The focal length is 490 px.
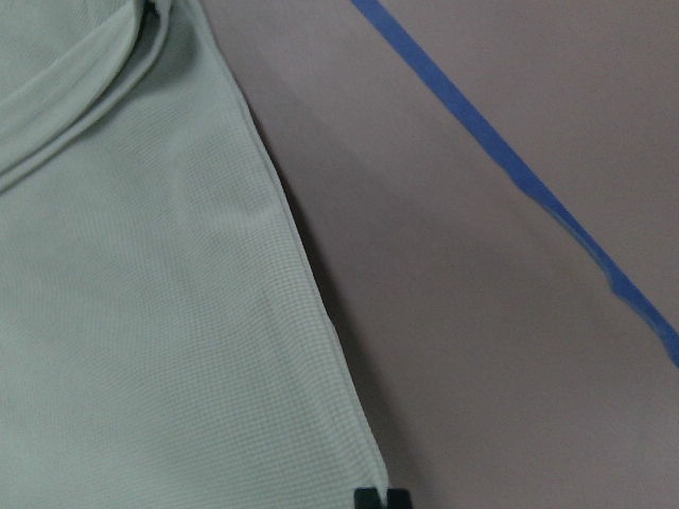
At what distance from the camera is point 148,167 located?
261 millimetres

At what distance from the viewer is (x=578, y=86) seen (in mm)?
226

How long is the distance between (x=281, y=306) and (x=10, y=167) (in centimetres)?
18.1

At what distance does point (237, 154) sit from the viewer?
9.79 inches

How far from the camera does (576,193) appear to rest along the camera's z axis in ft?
0.742

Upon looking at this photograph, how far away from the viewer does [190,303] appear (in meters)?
0.247

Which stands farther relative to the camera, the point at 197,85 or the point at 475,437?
the point at 197,85

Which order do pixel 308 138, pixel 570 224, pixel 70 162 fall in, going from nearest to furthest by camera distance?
pixel 570 224, pixel 308 138, pixel 70 162

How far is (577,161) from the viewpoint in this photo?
0.226 meters

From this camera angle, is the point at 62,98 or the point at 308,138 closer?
the point at 308,138

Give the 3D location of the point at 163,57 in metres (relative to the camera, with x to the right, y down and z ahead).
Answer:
(-0.094, -0.104, 0.260)

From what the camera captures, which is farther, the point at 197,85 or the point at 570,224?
the point at 197,85

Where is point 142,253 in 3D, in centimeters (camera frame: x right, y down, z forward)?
(-10.4, 0.1, 25.8)

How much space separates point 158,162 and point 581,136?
21.0 cm

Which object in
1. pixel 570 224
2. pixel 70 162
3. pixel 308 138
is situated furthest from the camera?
pixel 70 162

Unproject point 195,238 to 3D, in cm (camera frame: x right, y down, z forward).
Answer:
(-7.4, -0.8, 25.1)

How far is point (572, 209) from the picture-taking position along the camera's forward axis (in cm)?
22.6

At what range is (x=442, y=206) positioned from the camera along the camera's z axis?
0.774ft

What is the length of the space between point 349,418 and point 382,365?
2.28 inches

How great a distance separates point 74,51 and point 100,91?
28 mm

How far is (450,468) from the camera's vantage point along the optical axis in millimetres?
235

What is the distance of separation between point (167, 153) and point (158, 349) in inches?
4.02

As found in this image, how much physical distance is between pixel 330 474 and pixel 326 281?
0.090 meters
